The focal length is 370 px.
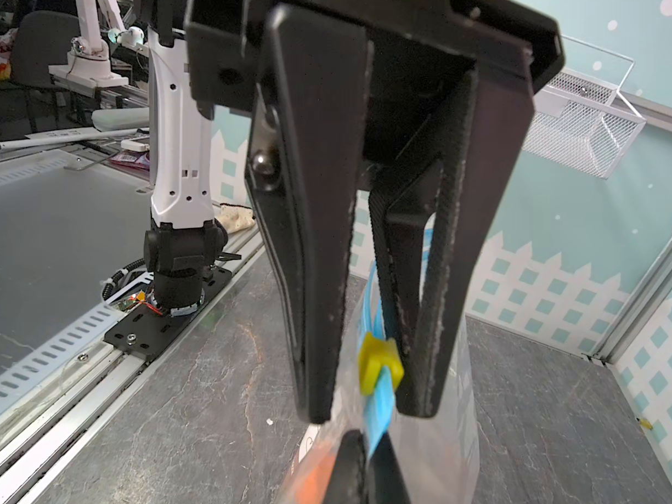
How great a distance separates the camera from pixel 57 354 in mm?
461

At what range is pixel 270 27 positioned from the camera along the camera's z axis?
7.5 centimetres

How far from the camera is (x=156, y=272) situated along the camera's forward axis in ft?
1.63

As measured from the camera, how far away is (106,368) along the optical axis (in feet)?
1.50

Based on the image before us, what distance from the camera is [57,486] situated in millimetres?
355

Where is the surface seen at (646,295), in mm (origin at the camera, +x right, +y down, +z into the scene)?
(597, 77, 657)

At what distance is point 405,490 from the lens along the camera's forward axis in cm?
7.4

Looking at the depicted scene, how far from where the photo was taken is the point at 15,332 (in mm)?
472

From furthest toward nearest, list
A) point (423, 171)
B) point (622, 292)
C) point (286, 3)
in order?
point (622, 292) > point (423, 171) > point (286, 3)

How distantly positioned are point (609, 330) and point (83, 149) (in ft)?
4.00

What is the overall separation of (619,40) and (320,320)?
71.4cm

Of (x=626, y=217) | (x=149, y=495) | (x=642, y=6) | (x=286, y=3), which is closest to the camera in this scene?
(x=286, y=3)

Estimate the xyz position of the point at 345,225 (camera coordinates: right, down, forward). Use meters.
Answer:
(0.003, -0.006, 0.080)

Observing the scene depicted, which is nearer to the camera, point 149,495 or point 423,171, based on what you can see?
point 423,171

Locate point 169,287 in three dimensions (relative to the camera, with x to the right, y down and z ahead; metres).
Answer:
(-0.216, 0.043, 0.507)

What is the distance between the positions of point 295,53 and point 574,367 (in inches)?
30.39

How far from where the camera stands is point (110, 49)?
1.40 metres

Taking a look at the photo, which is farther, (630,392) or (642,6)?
(630,392)

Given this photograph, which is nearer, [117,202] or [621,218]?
[621,218]

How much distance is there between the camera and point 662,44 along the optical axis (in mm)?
521

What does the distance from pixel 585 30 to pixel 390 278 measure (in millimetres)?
659

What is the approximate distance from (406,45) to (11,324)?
578 mm

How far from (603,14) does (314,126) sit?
0.69m
